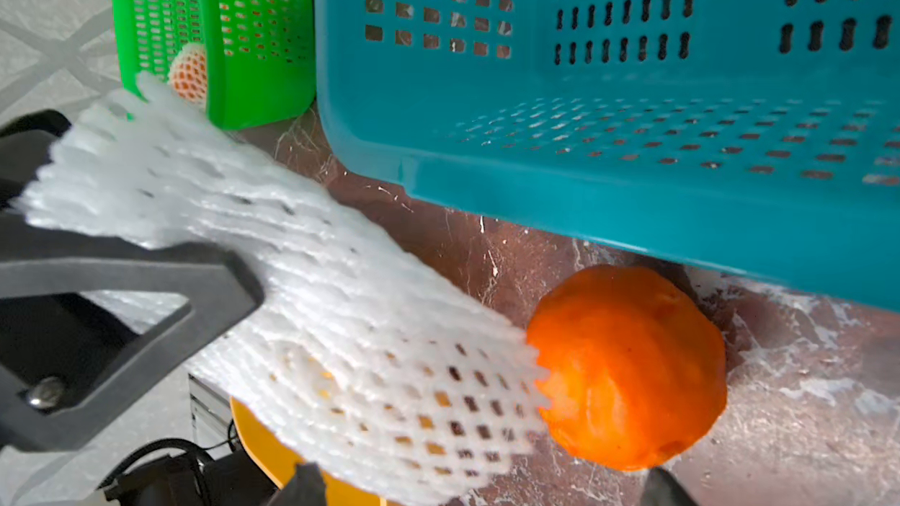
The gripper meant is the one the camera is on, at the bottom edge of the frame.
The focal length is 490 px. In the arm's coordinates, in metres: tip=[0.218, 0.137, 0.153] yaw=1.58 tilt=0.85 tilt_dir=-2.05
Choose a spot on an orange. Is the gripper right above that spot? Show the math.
Orange: at (634, 387)
Going straight down, the gripper lands at: (691, 344)
Gap right in the image ≈ -0.010 m
Gap up in the image ≈ -0.011 m
Image right, in the arm's axes = (cos(yaw), sin(yaw)) = (cos(1.58), sin(1.58)) = (-0.009, 1.000)
Image up, in the arm's axes = (-sin(yaw), cos(yaw)) = (-1.000, -0.009)
Move = gap right · image right + gap up · image up = -0.010 · (-0.009, 1.000) + (-0.011) · (-1.000, -0.009) = (0.011, -0.010) m
New position = tip + move = (0.218, 0.137) + (0.011, -0.010) = (0.229, 0.127) m
Distance to move = √(0.011² + (-0.010)²) = 0.015 m
Lined up (within 0.02 m)? 0.015 < 0.02, so yes
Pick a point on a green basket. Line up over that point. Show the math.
Green basket: at (235, 5)
Going straight down, the gripper lands at: (691, 344)
Gap right in the image ≈ -0.300 m
Gap up in the image ≈ 0.154 m
Image right, in the arm's axes = (cos(yaw), sin(yaw)) = (cos(1.58), sin(1.58)) = (-0.009, 1.000)
Image up, in the arm's axes = (-sin(yaw), cos(yaw)) = (-1.000, -0.009)
Move = gap right · image right + gap up · image up = -0.300 · (-0.009, 1.000) + 0.154 · (-1.000, -0.009) = (-0.151, -0.301) m
New position = tip + move = (0.218, 0.137) + (-0.151, -0.301) = (0.067, -0.164) m
Distance to move = √((-0.151)² + (-0.301)²) = 0.337 m
Lined up before the move (within 0.02 m)? 0.337 ≥ 0.02, so no
